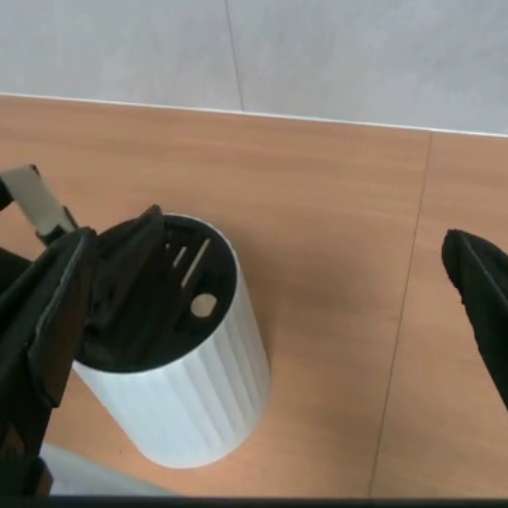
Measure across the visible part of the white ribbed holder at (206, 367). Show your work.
Actual size ≈ 14.2 cm
Endpoints: (122, 428), (258, 331)
Apparent size = sqrt((258 - 122)^2 + (428 - 331)^2) = 167 px
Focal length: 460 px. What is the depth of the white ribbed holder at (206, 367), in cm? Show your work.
Depth = focal length * actual size / apparent size = 460 * 14.2 / 167 = 39.1 cm
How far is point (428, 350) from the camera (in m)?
0.498
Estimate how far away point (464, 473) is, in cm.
41.6
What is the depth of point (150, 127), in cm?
80.7
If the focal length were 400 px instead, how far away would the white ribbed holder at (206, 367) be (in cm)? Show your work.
Depth = focal length * actual size / apparent size = 400 * 14.2 / 167 = 34.0 cm
